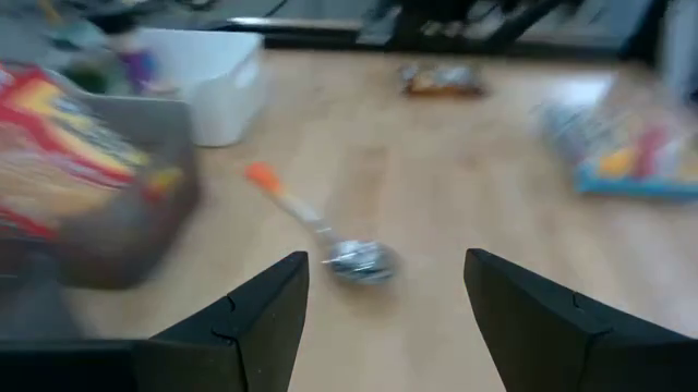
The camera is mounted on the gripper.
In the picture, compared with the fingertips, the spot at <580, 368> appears lower.
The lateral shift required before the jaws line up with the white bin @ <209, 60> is 192 mm left.
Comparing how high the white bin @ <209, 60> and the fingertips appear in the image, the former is higher.
